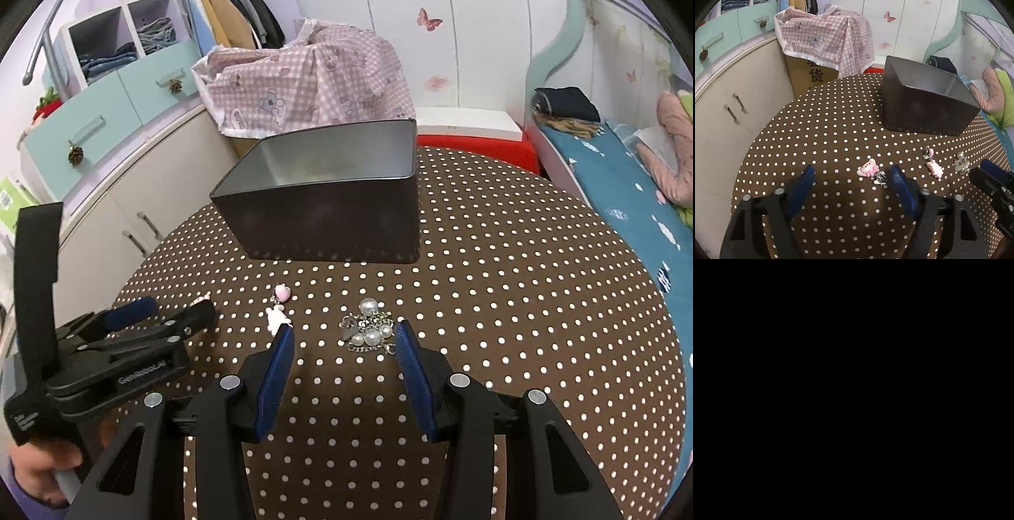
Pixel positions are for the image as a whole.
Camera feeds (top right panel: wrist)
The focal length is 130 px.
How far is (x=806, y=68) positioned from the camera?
726 millimetres

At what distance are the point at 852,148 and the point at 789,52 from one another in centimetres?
75.5

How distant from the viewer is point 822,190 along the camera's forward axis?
0.356ft

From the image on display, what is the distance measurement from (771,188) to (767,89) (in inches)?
28.04

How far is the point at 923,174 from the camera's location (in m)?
0.122

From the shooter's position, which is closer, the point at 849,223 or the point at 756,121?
the point at 849,223

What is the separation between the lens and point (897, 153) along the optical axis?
139mm

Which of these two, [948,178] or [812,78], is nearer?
[948,178]

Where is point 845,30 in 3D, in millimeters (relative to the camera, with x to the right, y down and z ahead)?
(-46, -513, 496)

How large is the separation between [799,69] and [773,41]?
10.94 inches

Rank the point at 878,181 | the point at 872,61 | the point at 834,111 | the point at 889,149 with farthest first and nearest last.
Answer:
1. the point at 872,61
2. the point at 834,111
3. the point at 889,149
4. the point at 878,181

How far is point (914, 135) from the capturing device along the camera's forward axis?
15.7 centimetres

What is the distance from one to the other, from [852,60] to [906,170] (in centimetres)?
63.5

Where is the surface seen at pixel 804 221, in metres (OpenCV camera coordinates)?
(-0.047, 0.085, 0.087)

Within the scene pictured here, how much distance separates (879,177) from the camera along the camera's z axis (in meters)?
0.116

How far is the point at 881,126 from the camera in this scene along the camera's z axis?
0.163 meters

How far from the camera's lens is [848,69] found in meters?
0.618
